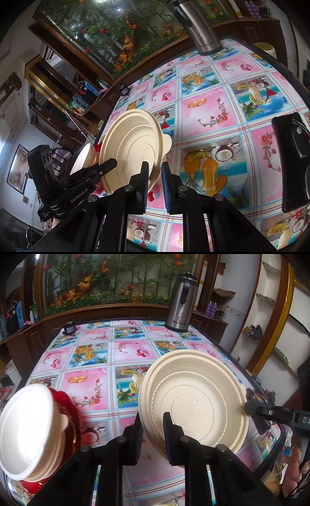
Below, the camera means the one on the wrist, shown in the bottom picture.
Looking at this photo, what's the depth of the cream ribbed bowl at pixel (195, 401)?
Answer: approx. 16.7 cm
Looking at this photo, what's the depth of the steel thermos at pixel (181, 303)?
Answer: approx. 44.7 cm
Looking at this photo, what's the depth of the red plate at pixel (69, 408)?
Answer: approx. 16.3 cm
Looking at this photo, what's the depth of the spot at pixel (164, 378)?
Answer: approx. 15.6 cm
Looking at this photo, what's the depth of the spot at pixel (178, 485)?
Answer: approx. 13.1 cm
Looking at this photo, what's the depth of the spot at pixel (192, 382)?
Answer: approx. 17.3 cm
